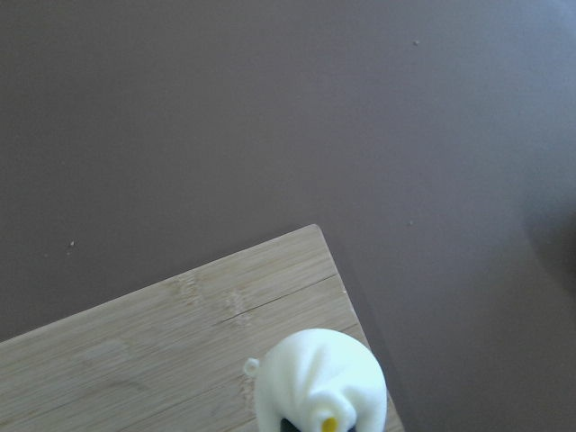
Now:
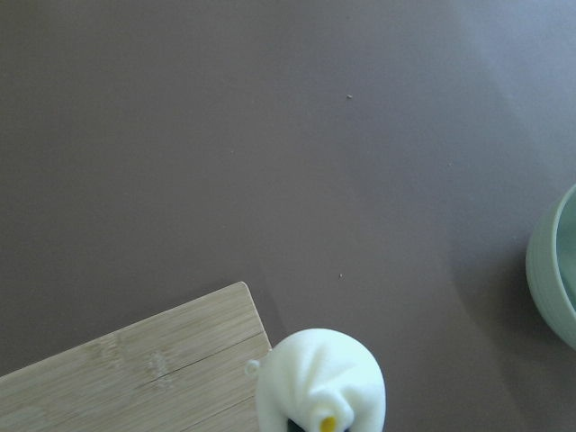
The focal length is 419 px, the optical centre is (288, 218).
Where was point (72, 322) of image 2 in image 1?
[148, 261]
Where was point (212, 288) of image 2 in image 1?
[283, 232]
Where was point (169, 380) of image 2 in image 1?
[247, 317]
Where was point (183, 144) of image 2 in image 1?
[249, 89]
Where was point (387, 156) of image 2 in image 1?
[456, 103]
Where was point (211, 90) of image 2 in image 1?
[276, 35]
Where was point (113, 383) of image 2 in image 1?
[193, 319]
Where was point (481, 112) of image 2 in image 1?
[553, 60]
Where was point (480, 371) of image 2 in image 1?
[554, 322]
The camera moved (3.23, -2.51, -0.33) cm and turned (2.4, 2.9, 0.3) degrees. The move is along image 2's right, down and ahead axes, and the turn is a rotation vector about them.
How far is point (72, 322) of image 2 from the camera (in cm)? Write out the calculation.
Same point in image 1: (148, 261)
Lens distortion: small
Corrected for the turn = (148, 261) rotated by (-2.4, -2.9, -0.3) degrees = (123, 281)
Shift in x = 123 - 72 = 51 px
Pixels from centre = 123 - 288 = -165 px
Depth = (focal length * move right - pixels from centre * move ahead) / shift = (419 * 3.23 - (-165) * (-0.33)) / 51 = (1353.37 - 54.45) / 51 = 1298.92 / 51 = 25.5 cm
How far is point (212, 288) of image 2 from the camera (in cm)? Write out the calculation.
Same point in image 1: (283, 232)
Lens distortion: small
Corrected for the turn = (283, 232) rotated by (-2.4, -2.9, -0.3) degrees = (262, 250)
Shift in x = 262 - 212 = 50 px
Pixels from centre = 262 - 288 = -26 px
Depth = (focal length * move right - pixels from centre * move ahead) / shift = (419 * 3.23 - (-26) * (-0.33)) / 50 = (1353.37 - 8.58) / 50 = 1344.79 / 50 = 26.9 cm
